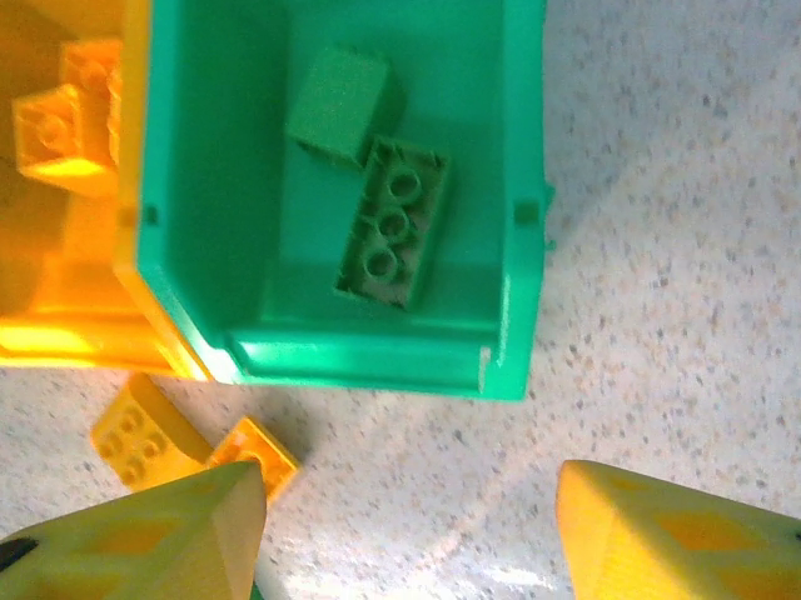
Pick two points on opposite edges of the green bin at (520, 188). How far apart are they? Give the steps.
True span ≈ 12.2 cm
Opposite edges: (139, 191), (549, 201)
Span in the image = √((549 − 139)² + (201 − 191)²) = 410 px
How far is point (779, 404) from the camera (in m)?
0.180
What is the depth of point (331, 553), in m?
0.216
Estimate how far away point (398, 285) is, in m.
0.191
